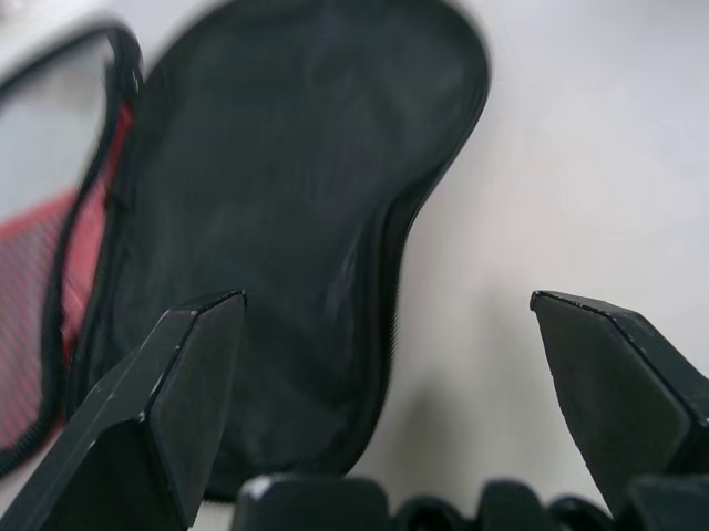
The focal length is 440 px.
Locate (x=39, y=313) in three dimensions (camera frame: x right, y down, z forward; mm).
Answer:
(-145, 21, 199)

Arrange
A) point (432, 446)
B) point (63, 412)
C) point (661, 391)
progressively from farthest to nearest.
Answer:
point (63, 412) → point (432, 446) → point (661, 391)

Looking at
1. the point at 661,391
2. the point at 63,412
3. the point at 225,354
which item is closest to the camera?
the point at 661,391

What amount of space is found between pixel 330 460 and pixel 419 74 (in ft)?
0.55

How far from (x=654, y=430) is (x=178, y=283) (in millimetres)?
171

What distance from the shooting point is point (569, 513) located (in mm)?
61

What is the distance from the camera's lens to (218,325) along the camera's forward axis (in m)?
0.08

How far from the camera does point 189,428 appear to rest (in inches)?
2.69

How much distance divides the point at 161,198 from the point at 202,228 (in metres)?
0.03

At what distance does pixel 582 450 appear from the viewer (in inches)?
3.26

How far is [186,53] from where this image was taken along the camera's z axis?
10.01 inches

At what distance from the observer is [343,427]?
14.3 cm

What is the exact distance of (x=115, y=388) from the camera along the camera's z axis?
6.2 cm

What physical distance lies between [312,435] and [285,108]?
0.15m

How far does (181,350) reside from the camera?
0.07 metres

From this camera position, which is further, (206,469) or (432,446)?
(432,446)

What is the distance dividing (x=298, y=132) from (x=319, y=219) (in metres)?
0.05

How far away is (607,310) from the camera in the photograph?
8.0 cm

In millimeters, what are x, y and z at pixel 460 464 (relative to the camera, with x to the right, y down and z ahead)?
(31, 57, 125)

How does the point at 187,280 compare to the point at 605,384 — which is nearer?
the point at 605,384

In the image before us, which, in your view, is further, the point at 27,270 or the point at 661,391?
the point at 27,270

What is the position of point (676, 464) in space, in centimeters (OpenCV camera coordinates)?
(4.5, 2.8, 6.1)

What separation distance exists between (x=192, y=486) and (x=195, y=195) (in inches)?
6.24
